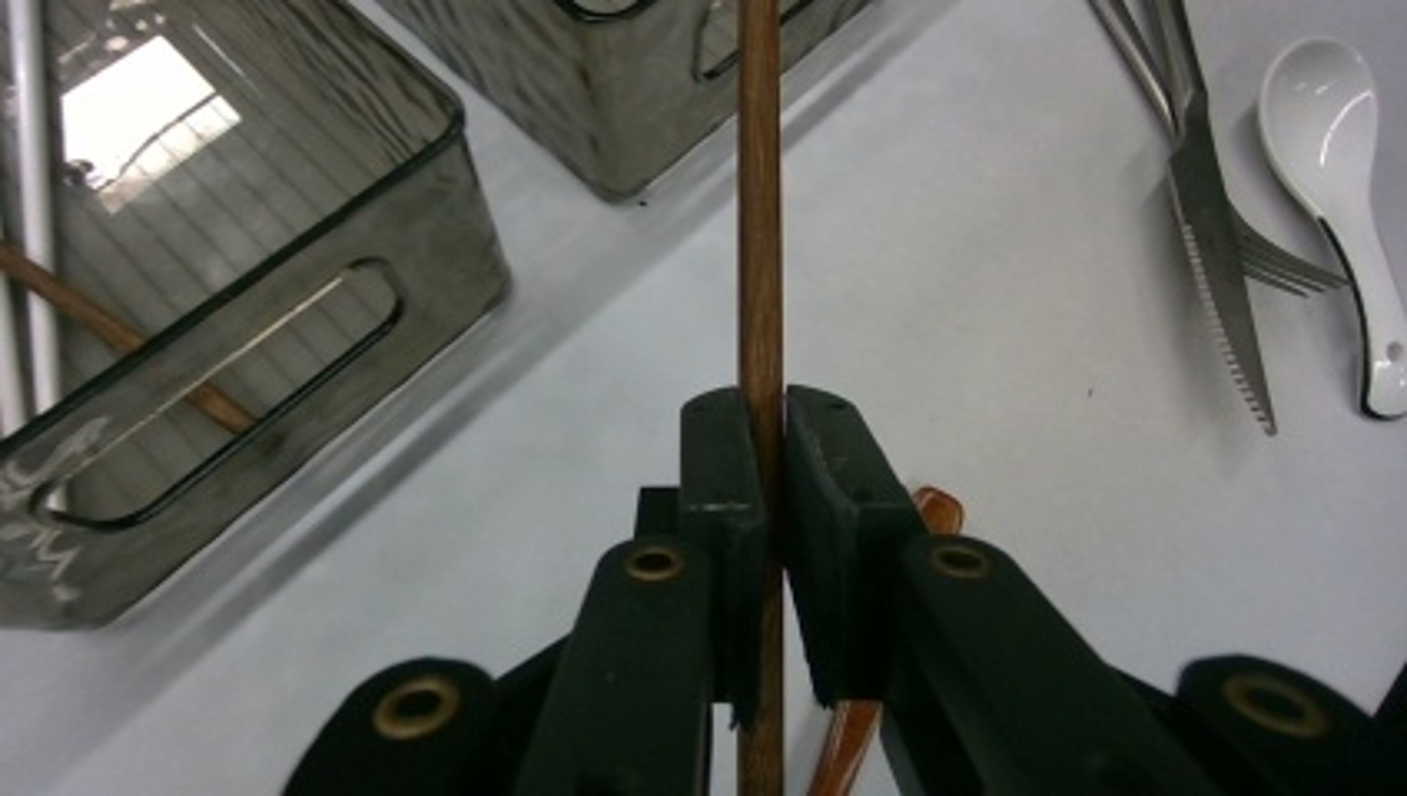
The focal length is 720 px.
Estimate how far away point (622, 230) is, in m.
0.24
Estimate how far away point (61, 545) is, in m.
0.15
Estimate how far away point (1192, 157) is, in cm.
24.3
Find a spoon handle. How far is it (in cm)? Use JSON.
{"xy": [1355, 240], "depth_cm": 23.8}
